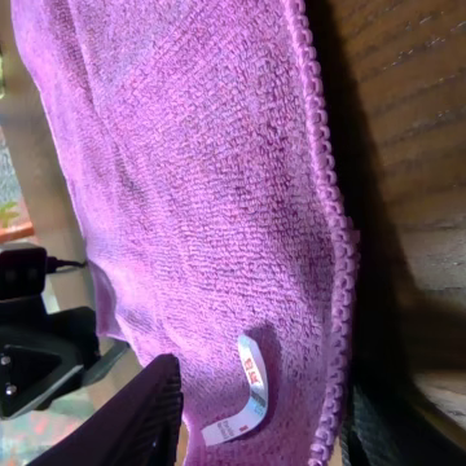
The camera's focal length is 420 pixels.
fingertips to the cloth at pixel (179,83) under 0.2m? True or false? True.
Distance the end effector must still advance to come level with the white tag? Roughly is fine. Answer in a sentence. The forward distance from the fingertips along the approach axis to the white tag is 0.02m.
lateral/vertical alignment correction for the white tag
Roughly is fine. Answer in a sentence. Relative to where the gripper currently aims, the white tag lies 0.01m left and 0.03m down.
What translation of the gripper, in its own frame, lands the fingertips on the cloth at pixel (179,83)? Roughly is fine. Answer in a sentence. The hand-frame displacement from the fingertips to the cloth at pixel (179,83) is 0.02m left, 0.06m up and 0.06m forward.
